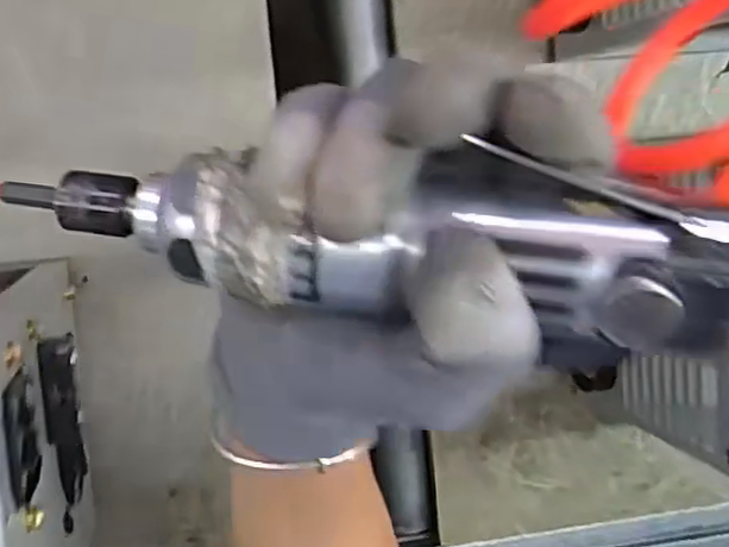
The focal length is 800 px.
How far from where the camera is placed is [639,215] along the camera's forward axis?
0.199m

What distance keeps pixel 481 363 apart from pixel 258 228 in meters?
0.064

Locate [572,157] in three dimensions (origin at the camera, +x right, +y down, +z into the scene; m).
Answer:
(0.048, -0.028, 0.198)

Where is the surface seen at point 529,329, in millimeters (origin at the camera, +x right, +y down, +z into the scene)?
(37, 13, 193)

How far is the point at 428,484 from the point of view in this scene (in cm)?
62.6

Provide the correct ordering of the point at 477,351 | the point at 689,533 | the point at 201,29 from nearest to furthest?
the point at 477,351, the point at 201,29, the point at 689,533

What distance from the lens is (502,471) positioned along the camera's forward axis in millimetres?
637

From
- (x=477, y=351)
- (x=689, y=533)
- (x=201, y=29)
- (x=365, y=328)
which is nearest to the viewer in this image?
(x=477, y=351)

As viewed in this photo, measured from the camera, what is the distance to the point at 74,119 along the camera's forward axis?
1.711ft

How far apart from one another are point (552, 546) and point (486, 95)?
0.529 metres

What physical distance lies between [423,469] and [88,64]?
385 millimetres

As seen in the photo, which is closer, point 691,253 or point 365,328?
point 691,253

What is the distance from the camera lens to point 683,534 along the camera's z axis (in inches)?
25.61

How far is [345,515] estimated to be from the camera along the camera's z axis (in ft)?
1.039

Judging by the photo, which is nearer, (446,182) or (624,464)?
(446,182)

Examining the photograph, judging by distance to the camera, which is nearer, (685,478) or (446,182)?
(446,182)

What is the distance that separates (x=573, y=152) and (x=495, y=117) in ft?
0.069

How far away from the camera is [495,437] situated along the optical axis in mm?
628

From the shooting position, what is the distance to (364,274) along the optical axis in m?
0.204

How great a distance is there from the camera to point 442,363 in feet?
0.625

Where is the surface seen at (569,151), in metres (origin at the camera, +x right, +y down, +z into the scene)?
(0.047, -0.029, 0.197)

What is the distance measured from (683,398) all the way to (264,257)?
1.161ft

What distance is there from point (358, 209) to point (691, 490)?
0.575m
